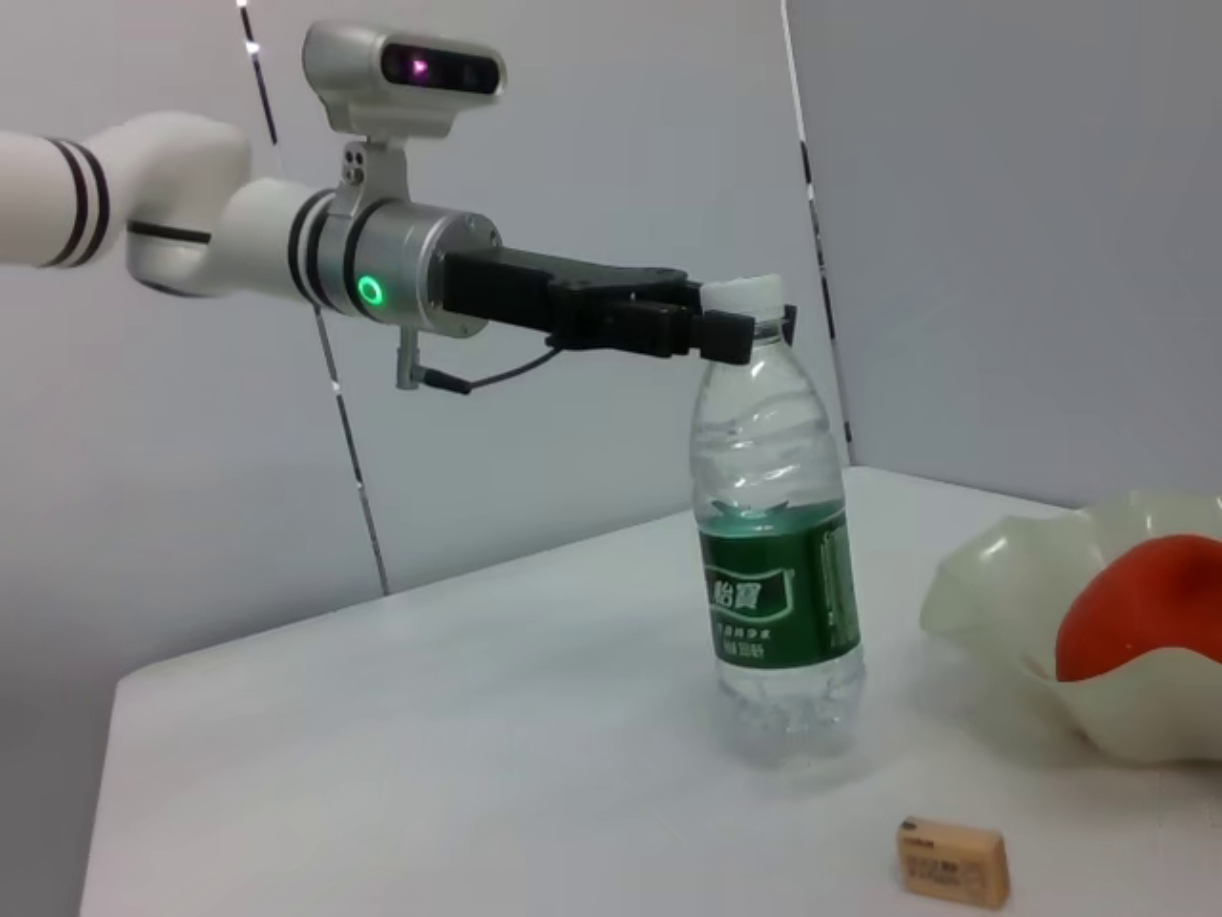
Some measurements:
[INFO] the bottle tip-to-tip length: 0.207m
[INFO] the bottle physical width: 0.057m
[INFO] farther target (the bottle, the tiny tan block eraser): The bottle
